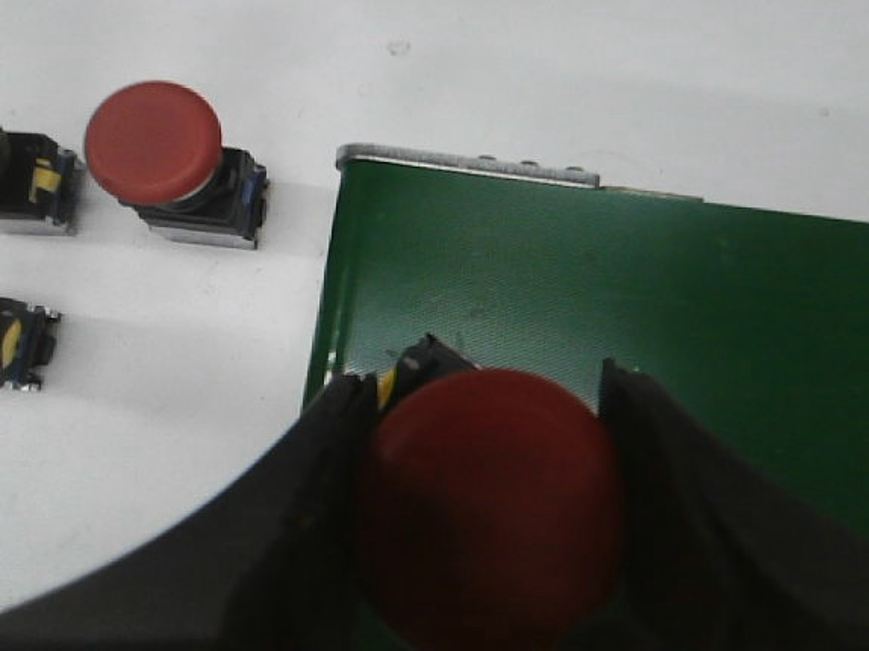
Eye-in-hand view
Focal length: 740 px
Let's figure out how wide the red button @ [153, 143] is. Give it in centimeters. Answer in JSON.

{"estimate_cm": 3.8}

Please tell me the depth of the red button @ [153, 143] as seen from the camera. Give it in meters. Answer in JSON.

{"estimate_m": 0.218}

